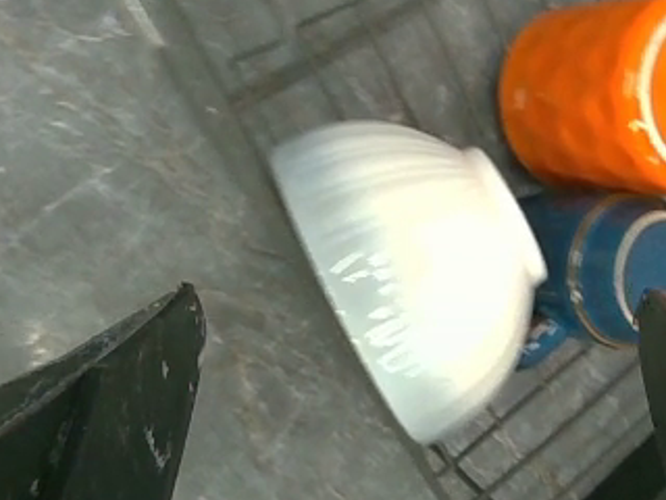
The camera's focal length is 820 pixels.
Which image direction, right or left, takes a centred tool away from the dark blue mug?
A: right B: left
B
To slide the dark blue mug toward the centre of the photo, which side of it should I push, left or right?
A: left B: right
B
